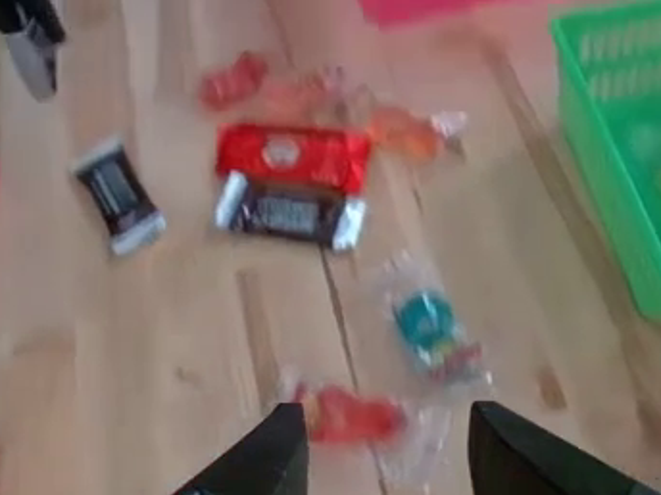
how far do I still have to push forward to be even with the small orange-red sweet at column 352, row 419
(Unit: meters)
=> 0.148 meters ahead.
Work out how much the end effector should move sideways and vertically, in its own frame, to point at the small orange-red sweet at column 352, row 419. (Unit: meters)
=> Go 0.008 meters left and 0.077 meters down.
